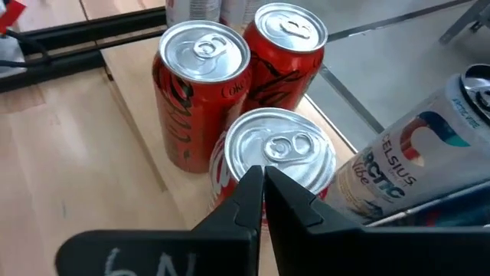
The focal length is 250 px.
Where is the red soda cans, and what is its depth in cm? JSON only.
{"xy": [230, 91], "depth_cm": 14.8}
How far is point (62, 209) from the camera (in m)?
0.241
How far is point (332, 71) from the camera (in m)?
1.710
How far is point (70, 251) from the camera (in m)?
0.034
